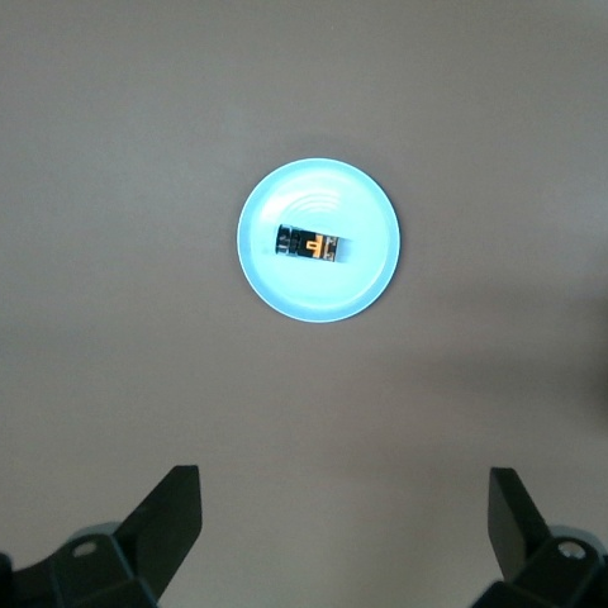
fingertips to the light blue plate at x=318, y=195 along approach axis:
41.5cm
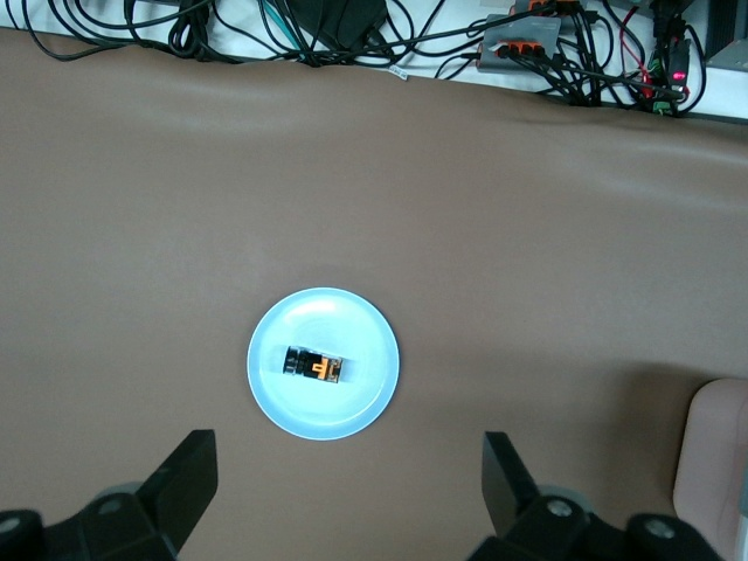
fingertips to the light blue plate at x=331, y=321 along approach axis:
40.5cm
